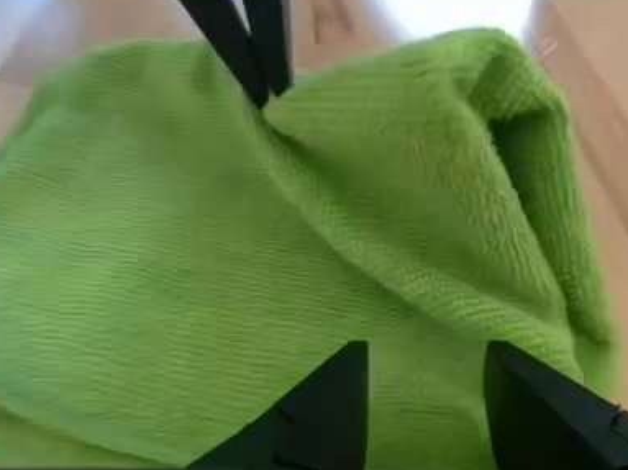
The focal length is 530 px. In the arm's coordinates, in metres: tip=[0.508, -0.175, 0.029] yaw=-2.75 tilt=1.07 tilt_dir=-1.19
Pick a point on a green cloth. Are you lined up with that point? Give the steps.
Green cloth: at (186, 235)
Where the gripper would land, going straight down: (422, 412)
Offset right in the image ~ -0.070 m
Offset up in the image ~ 0.064 m
Image right, in the arm's axes = (cos(yaw), sin(yaw)) = (cos(-2.75), sin(-2.75)) = (-0.924, -0.382)
Image up, in the arm's axes = (-sin(yaw), cos(yaw)) = (0.382, -0.924)
Move = offset right * image right + offset up * image up = -0.070 * (-0.924, -0.382) + 0.064 * (0.382, -0.924) = (0.089, -0.032) m
Goal = tip + move = (0.508, -0.175) + (0.089, -0.032) = (0.597, -0.207) m
Length of the move = sqrt(0.089**2 + (-0.032)**2) = 0.095 m
Lined up (within 0.02 m)? 0.095 >= 0.02, so no
